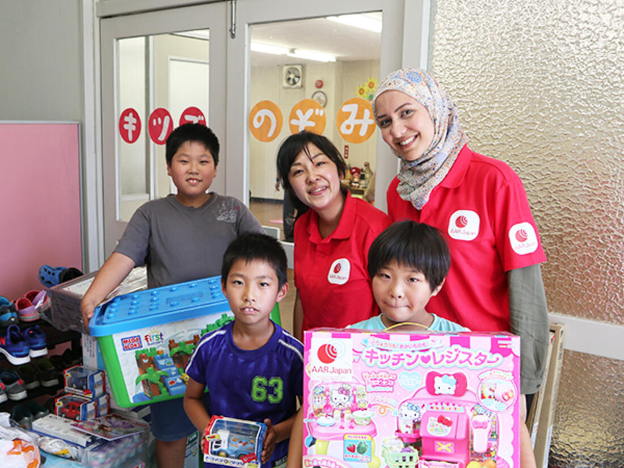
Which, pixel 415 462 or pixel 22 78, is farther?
pixel 22 78

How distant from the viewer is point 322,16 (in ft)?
7.52

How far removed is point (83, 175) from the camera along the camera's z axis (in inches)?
128

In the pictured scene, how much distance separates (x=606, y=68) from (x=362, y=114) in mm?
870

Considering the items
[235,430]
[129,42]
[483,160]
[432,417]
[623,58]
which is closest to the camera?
[432,417]

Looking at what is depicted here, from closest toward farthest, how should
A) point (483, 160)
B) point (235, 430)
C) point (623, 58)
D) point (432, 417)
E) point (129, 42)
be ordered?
point (432, 417) < point (235, 430) < point (483, 160) < point (623, 58) < point (129, 42)

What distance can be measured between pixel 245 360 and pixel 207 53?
1.87 metres

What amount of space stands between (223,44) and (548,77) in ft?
4.87

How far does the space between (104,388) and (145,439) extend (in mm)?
341

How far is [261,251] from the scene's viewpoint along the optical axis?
4.25 feet

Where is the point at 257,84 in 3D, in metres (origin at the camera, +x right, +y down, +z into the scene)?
(-0.25, -0.69, 2.55)

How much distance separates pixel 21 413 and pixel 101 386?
42cm

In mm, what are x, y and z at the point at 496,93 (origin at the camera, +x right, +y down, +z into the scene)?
(638, -488, 1921)

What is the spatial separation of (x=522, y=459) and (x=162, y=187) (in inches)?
95.6

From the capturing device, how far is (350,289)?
1.38m

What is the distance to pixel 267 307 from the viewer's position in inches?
49.8

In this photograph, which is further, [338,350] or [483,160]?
[483,160]

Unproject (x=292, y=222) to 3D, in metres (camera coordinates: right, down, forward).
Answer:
(-0.08, -0.05, 2.43)

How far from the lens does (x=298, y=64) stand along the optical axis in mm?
2371

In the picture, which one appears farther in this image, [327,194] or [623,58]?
[623,58]

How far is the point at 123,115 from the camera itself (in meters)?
3.07

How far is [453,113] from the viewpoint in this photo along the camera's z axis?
1.37m

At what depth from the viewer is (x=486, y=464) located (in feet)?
2.96
